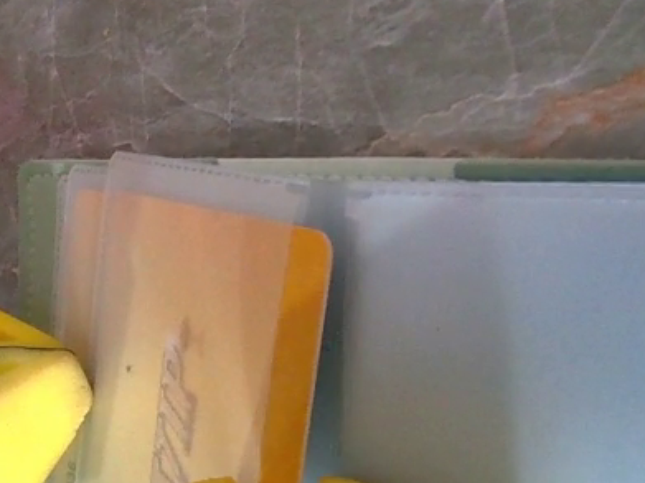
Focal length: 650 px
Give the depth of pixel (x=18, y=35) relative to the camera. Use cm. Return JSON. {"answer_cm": 14.6}
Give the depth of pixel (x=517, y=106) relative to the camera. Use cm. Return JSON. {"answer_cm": 8.4}
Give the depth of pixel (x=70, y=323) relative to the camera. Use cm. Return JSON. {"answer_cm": 12.9}
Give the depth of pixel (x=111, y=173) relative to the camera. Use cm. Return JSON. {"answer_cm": 12.1}
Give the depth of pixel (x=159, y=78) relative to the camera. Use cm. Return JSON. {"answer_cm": 12.1}
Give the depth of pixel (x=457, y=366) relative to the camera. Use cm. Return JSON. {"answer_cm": 8.5}
